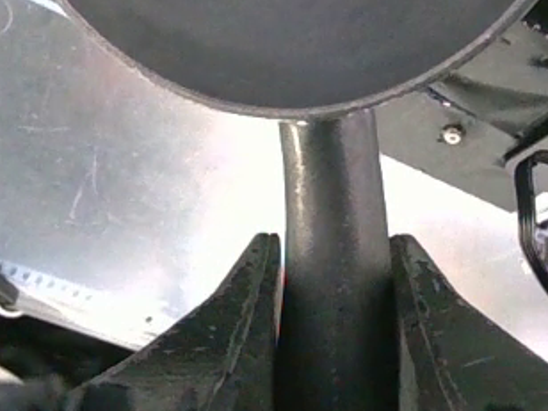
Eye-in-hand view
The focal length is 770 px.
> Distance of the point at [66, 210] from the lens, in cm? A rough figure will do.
54
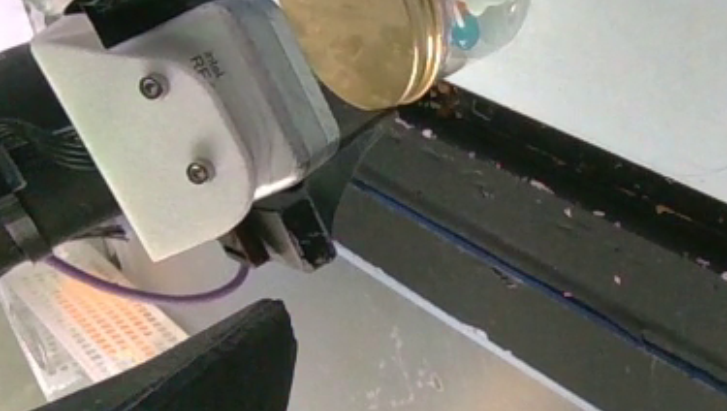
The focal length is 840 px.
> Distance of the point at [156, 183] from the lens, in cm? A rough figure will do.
19
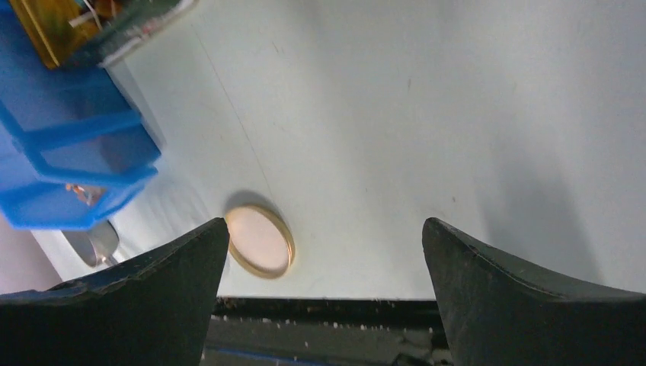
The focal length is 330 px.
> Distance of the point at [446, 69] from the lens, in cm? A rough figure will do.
20
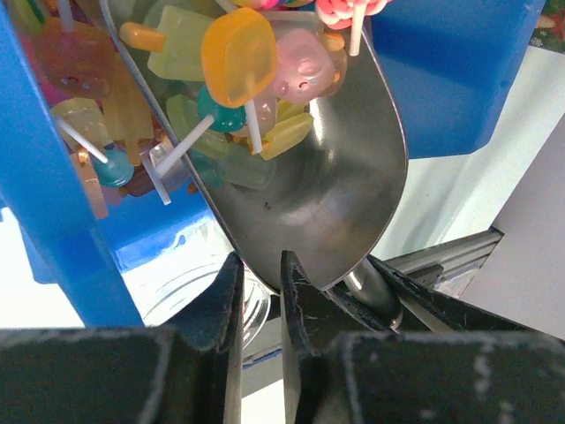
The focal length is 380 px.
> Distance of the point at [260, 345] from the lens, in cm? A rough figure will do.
37
